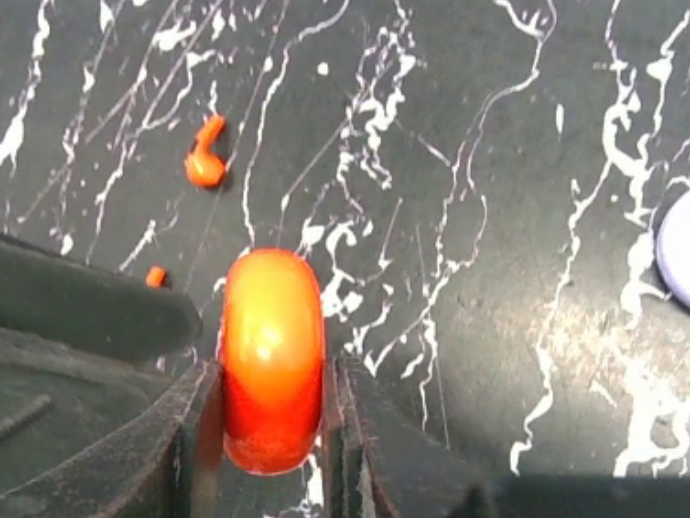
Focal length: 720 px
[INFO] the spot at pixel column 493, row 105 depth estimate: 29.2 centimetres.
[INFO] estimated depth of the spot at pixel column 273, row 48: 32.7 centimetres.
[INFO] depth reading for the spot at pixel column 549, row 240: 27.5 centimetres.
